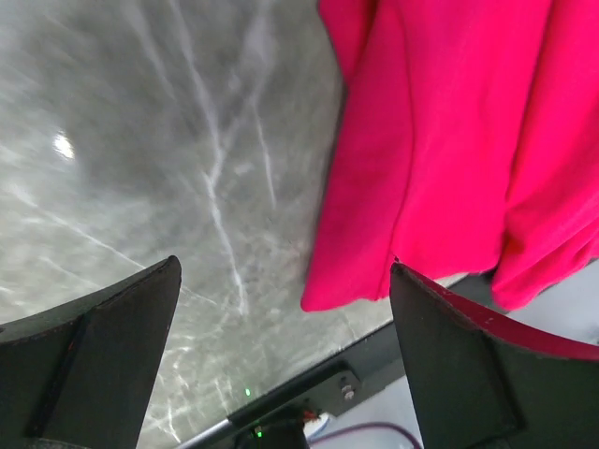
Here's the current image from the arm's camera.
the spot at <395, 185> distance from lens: 19.3 cm.
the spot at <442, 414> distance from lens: 9.4 cm.
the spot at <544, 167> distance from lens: 23.9 cm.
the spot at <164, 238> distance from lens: 18.2 cm.
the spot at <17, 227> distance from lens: 15.1 cm.
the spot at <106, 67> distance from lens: 12.7 cm.
